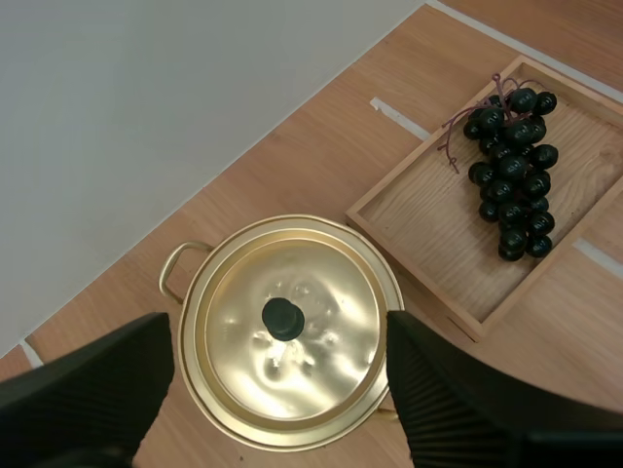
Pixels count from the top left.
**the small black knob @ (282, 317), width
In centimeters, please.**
2.4

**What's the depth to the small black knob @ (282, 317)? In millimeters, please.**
253

